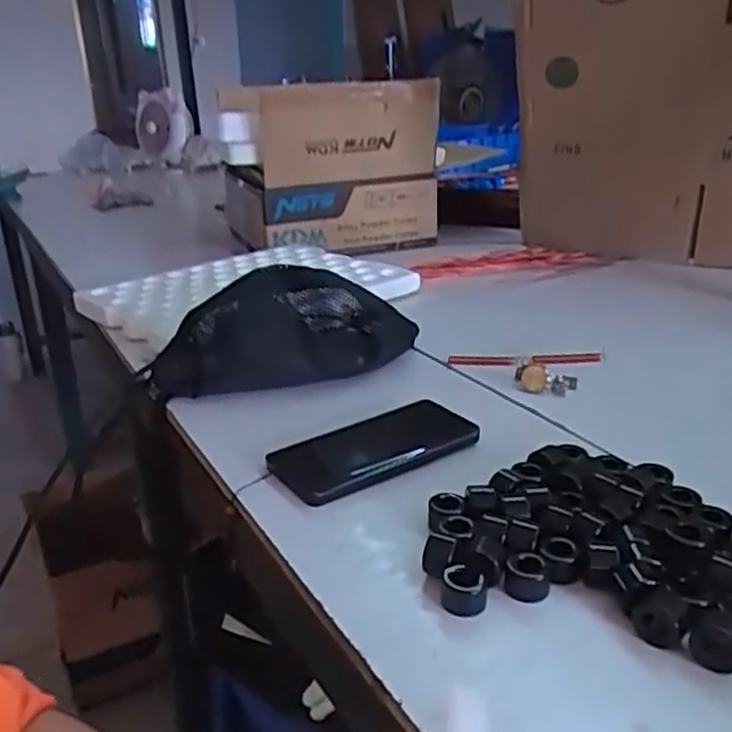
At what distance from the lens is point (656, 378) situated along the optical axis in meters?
0.85

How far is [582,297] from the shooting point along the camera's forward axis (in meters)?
0.98

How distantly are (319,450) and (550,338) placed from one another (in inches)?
18.67

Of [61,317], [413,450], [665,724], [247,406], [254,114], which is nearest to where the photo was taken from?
[665,724]

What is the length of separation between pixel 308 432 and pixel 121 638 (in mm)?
788

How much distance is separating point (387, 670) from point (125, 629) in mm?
956

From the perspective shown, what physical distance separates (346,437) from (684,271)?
68.8 cm

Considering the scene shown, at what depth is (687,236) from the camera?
111.2cm

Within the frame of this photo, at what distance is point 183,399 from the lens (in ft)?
2.26

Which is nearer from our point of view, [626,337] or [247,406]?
[247,406]

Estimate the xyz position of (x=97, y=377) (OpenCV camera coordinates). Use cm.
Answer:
(-64.8, 2.7, 173.9)

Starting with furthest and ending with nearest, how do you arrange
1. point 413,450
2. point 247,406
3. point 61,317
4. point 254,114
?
point 61,317 > point 254,114 > point 247,406 > point 413,450

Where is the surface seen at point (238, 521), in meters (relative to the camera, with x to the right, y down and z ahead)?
(-0.095, 0.116, 0.538)

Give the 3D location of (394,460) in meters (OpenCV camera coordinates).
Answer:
(0.022, 0.075, 0.569)

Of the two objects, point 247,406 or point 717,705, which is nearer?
point 717,705

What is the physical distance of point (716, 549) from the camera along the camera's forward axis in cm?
42.3

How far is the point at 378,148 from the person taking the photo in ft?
4.21

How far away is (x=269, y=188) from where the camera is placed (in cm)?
122.1

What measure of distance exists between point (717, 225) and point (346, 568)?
0.85 metres

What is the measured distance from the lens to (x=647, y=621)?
386 millimetres

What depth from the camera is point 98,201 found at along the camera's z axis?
191.4cm

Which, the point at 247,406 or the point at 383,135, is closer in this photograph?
the point at 247,406

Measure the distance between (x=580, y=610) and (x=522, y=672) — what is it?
62 millimetres
